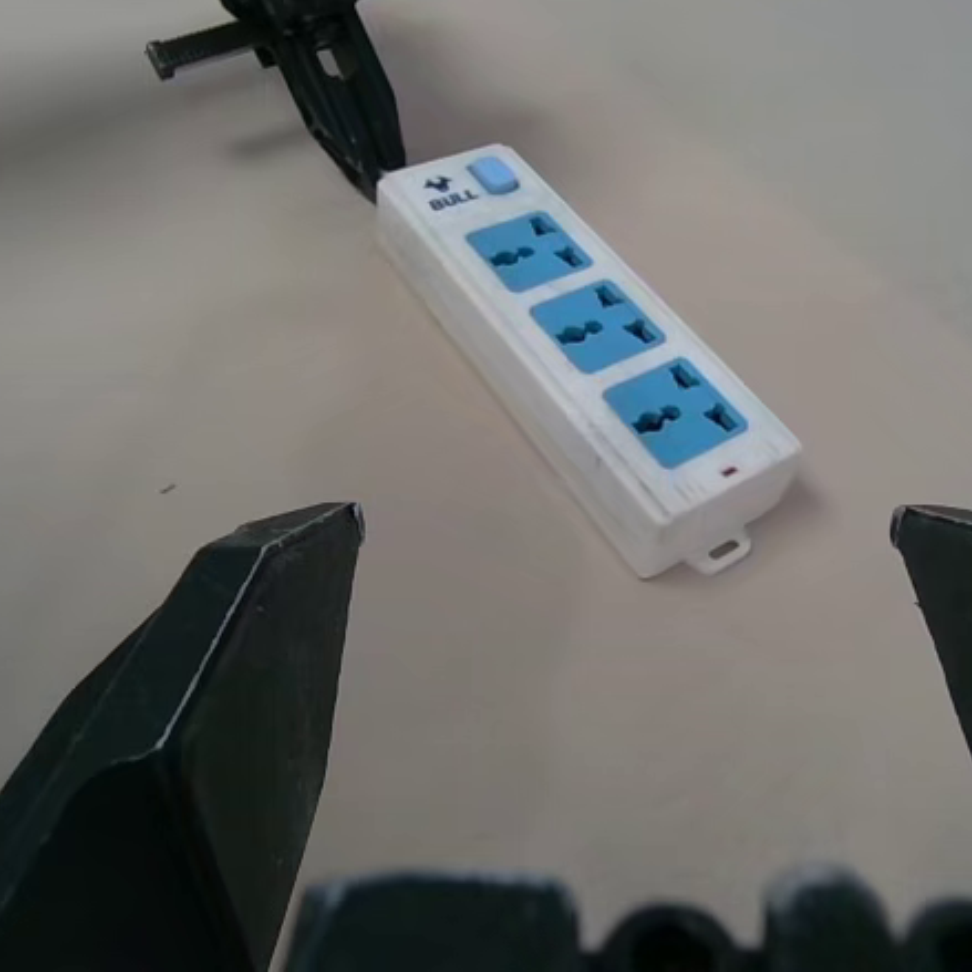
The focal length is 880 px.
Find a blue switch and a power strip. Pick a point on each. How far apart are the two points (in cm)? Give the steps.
Blue switch: at (494, 176), depth ≈ 32.4 cm
Power strip: at (663, 441), depth ≈ 25.5 cm
Gap across the image ≈ 11.2 cm
Depth gap = 32.4 − 25.5 = 6.9 cm
Straight-line distance = √(gap across the image² + depth gap²) = √(11.2² + 6.9²) = 13.2 cm
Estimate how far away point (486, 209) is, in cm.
31.7
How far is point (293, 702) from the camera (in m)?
0.079
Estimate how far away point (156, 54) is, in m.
0.360
